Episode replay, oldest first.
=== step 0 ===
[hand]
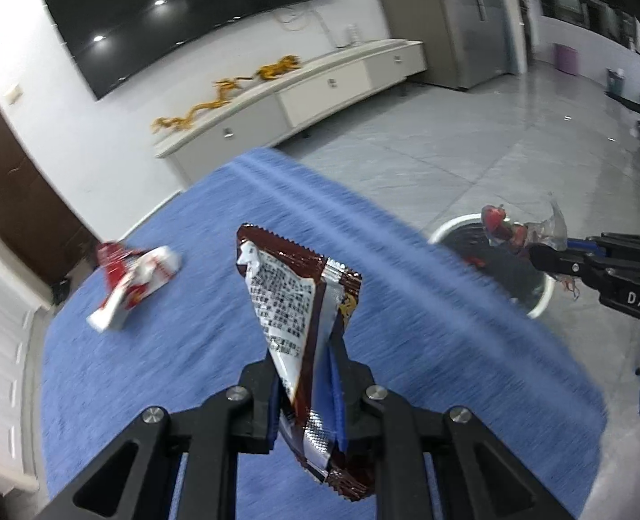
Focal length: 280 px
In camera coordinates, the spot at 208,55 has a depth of one hundred ten centimetres.
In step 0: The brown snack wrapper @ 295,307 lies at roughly ten centimetres from the camera.
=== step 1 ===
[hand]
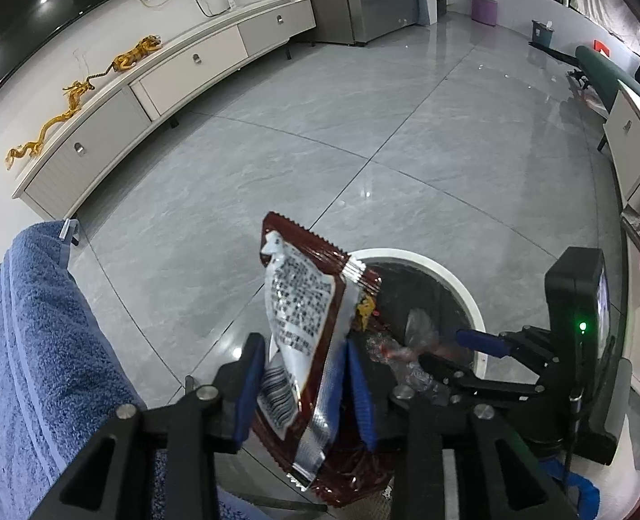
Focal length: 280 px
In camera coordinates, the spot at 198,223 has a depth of seventy-nine centimetres.
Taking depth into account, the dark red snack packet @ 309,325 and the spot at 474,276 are sixty-one centimetres apart.
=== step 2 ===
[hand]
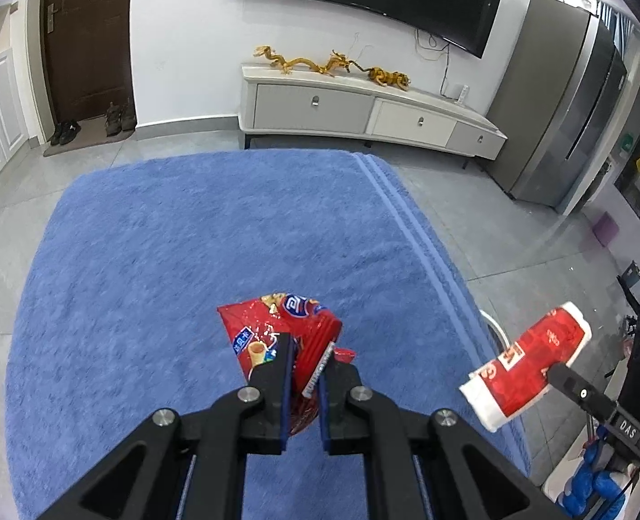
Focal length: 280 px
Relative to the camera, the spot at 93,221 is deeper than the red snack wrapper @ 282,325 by seventeen centimetres.
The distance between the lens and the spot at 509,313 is one hundred one centimetres.
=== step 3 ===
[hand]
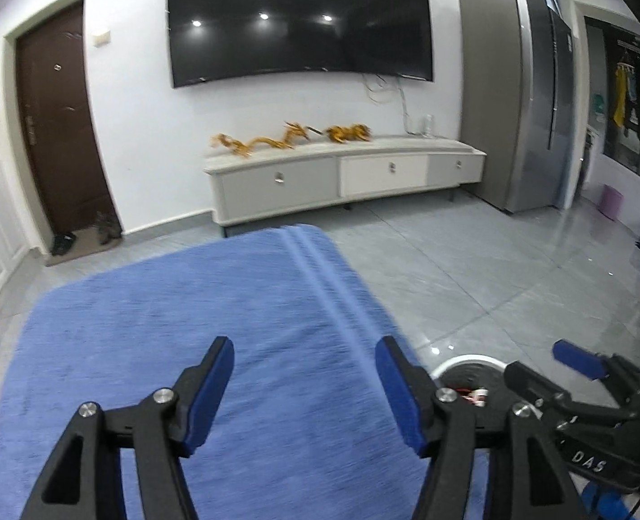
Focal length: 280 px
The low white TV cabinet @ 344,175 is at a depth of one hundred forty-one centimetres.
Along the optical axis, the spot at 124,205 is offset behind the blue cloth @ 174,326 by ninety-eight centimetres.
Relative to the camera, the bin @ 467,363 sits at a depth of forty-eight centimetres.
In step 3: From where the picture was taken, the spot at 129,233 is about one hundred thirty-seven centimetres away.
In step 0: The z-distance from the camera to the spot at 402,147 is one hundred twenty-one centimetres.
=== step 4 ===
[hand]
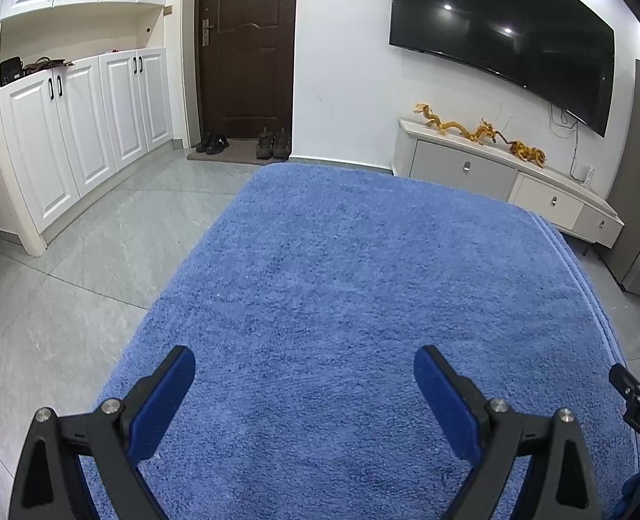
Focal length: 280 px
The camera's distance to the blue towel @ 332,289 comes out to twenty-six centimetres.
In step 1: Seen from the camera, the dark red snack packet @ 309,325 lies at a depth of eleven centimetres.
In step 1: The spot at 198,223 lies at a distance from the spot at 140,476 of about eighty-two centimetres.
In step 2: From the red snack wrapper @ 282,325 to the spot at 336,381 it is four centimetres.
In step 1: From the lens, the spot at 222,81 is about one hundred thirty-four centimetres away.
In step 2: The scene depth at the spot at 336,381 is nine centimetres.
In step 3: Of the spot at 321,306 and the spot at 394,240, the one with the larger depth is the spot at 394,240.
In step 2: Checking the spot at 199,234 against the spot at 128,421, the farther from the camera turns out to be the spot at 199,234.
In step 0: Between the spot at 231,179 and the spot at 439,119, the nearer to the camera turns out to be the spot at 231,179.
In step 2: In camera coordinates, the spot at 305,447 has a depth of twenty centimetres.
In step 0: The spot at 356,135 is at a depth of one hundred forty-one centimetres.
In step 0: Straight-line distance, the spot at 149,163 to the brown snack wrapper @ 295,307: one hundred fifty-seven centimetres.
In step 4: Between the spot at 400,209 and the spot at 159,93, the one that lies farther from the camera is the spot at 159,93.
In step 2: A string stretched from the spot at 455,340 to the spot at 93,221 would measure fifty-one centimetres.
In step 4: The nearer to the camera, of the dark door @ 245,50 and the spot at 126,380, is the spot at 126,380.
